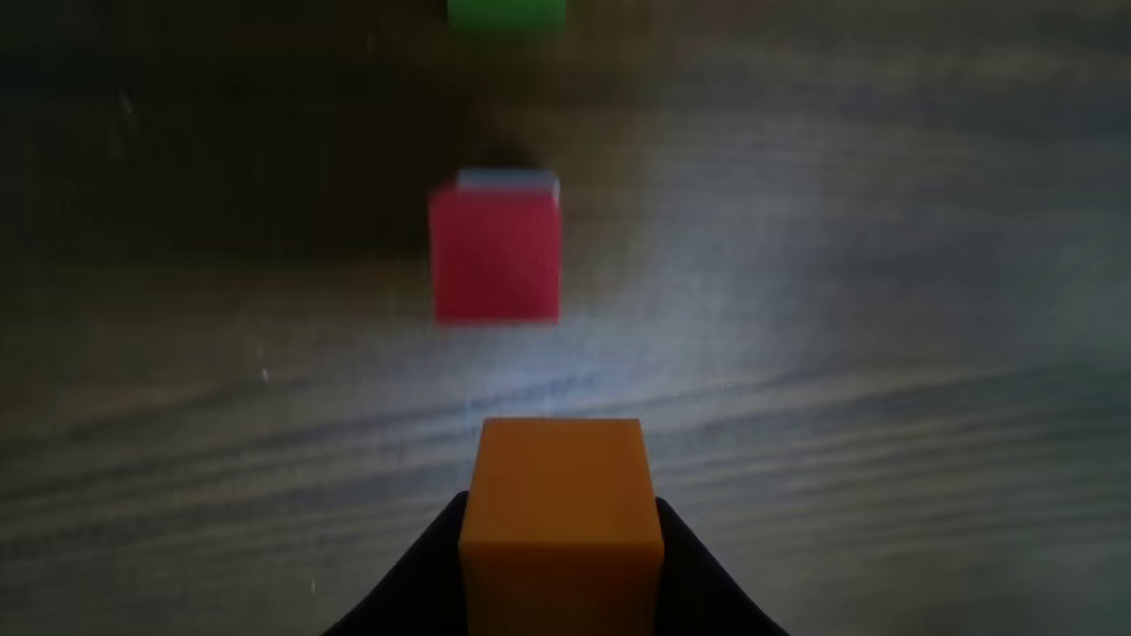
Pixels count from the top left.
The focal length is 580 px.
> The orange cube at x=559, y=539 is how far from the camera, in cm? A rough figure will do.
Around 7 centimeters.
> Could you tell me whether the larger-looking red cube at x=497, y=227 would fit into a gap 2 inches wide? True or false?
true
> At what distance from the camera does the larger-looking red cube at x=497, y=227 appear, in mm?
The depth is 108 millimeters.
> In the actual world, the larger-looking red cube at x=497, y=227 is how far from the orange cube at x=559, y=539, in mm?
59 millimeters or so.
